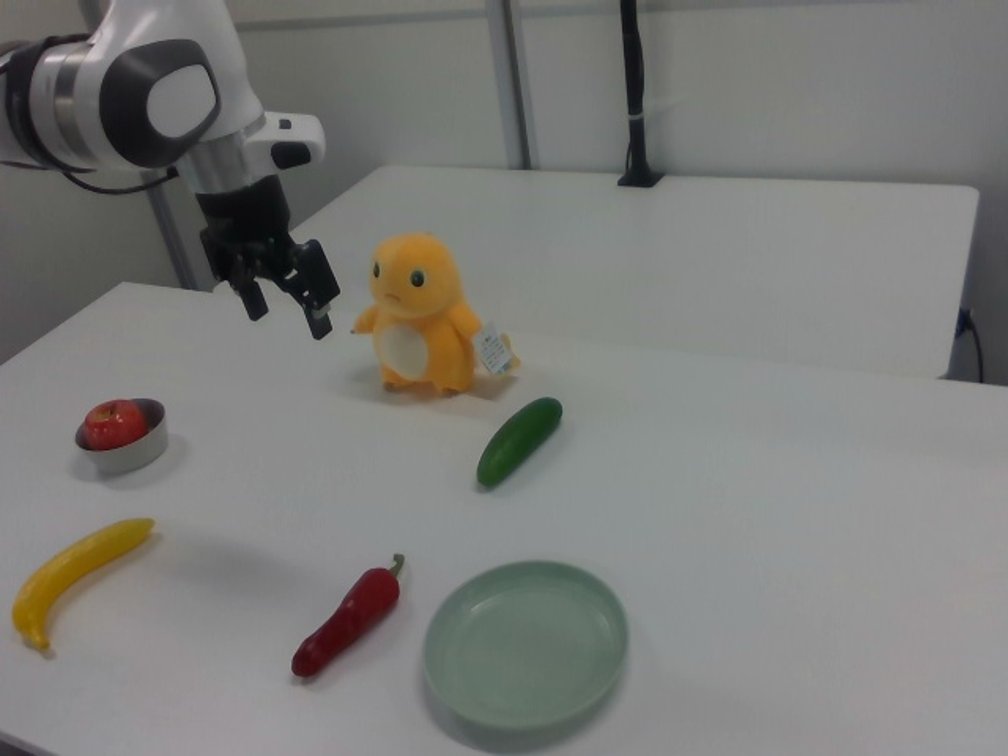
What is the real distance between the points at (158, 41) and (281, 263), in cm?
22.9
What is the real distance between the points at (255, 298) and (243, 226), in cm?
13.4
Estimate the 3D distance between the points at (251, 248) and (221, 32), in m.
0.202
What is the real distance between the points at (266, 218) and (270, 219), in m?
0.004
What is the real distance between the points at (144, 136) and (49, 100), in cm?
7.4
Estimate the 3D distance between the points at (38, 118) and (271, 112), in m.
0.206
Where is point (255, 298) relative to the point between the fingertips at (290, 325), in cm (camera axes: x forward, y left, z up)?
1.2, 3.8, 2.8
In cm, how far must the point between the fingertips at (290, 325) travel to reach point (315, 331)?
5.1
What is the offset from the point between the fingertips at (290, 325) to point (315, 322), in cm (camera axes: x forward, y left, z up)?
-4.3, -3.4, 0.1
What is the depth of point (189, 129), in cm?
73.4
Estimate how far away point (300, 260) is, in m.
0.863
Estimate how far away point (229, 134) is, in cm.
80.1
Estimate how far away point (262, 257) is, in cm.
89.0
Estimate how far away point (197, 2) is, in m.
0.748
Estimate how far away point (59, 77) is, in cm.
70.3
